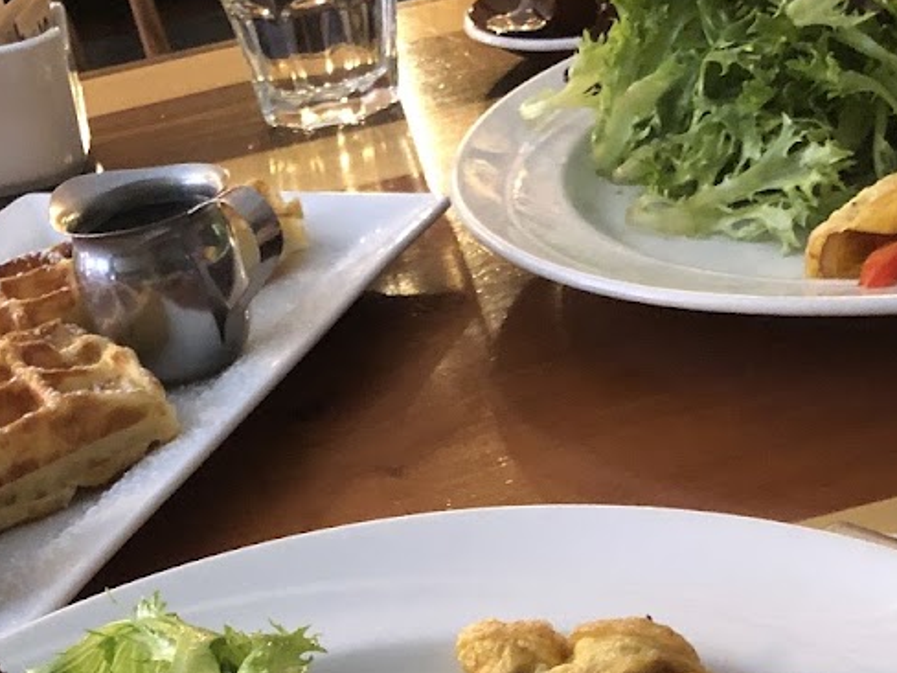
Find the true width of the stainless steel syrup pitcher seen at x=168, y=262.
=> 6.5 cm
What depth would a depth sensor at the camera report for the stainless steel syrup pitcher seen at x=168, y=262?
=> 68.0 cm
